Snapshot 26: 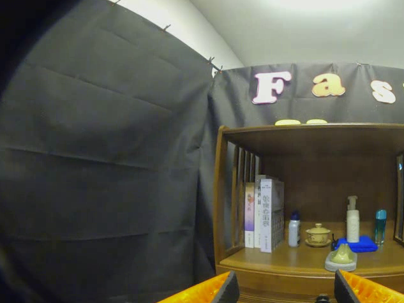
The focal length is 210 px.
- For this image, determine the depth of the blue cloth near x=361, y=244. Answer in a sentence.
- From the lens, the blue cloth near x=361, y=244 is about 416 millimeters away.
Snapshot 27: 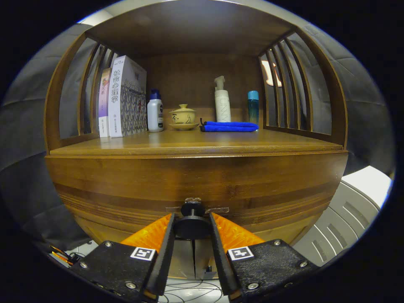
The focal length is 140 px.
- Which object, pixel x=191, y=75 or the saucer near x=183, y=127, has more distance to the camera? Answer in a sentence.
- In terms of distance to the camera, between pixel x=191, y=75 and the saucer near x=183, y=127 the larger belongs to pixel x=191, y=75.
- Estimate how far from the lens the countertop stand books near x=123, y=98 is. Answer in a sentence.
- From the lens, the countertop stand books near x=123, y=98 are about 259 millimeters away.
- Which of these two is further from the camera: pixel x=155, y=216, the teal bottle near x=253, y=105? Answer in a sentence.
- In terms of distance to the camera, between pixel x=155, y=216 and the teal bottle near x=253, y=105 the larger belongs to the teal bottle near x=253, y=105.
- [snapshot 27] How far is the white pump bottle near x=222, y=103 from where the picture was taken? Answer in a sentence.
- In camera coordinates, the white pump bottle near x=222, y=103 has a depth of 382 millimeters.
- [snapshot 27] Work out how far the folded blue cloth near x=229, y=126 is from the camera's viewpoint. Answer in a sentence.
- From the look of it, the folded blue cloth near x=229, y=126 is 321 millimeters from the camera.
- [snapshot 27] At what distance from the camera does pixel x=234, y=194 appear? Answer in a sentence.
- The distance between the camera and pixel x=234, y=194 comes out to 142 millimeters.
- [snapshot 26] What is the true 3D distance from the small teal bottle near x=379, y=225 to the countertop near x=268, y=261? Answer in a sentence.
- The distance separating the small teal bottle near x=379, y=225 and the countertop near x=268, y=261 is roughly 389 millimeters.
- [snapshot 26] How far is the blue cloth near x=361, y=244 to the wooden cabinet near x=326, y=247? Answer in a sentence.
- As the crow flies, the blue cloth near x=361, y=244 to the wooden cabinet near x=326, y=247 is 116 millimeters.
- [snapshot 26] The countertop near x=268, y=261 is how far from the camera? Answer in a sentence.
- The distance from the camera to the countertop near x=268, y=261 is 439 millimeters.
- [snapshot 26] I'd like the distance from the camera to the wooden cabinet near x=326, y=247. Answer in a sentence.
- The wooden cabinet near x=326, y=247 lies at roughly 494 millimeters from the camera.
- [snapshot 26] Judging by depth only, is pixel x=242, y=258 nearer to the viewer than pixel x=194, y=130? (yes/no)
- Yes
